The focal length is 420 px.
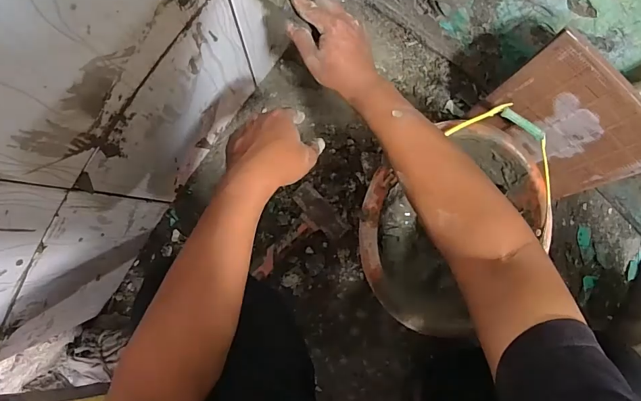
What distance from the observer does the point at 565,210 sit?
752mm

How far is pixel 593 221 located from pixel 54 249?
94.8 cm

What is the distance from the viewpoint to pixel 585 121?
1.658ft

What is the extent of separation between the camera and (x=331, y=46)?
0.409 m

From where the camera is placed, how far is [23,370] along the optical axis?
0.513 m

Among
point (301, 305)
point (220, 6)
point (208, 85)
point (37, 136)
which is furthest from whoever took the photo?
point (301, 305)

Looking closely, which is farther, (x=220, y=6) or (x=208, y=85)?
(x=208, y=85)

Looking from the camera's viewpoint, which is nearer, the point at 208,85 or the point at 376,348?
the point at 208,85

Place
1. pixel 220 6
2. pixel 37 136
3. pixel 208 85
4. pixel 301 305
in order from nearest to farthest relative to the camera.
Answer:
pixel 37 136, pixel 220 6, pixel 208 85, pixel 301 305

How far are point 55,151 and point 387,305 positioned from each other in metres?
0.426

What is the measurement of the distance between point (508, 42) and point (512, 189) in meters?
0.230

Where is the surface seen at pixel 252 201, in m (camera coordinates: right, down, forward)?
(-0.060, 0.001, 0.362)

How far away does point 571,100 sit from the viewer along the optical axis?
0.492 meters

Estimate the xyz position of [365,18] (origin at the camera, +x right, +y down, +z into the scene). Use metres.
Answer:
(0.089, -0.349, 0.747)

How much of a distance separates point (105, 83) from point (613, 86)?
1.844 ft

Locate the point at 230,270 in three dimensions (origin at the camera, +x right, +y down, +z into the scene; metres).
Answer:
(-0.075, 0.059, 0.342)

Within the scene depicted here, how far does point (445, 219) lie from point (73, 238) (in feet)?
1.305

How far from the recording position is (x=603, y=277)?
0.744m

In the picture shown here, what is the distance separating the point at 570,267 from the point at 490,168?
361 mm

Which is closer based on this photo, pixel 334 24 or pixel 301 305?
pixel 334 24

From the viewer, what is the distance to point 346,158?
0.714m

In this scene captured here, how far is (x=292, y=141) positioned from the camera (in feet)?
1.315

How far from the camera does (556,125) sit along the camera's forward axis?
55.6cm
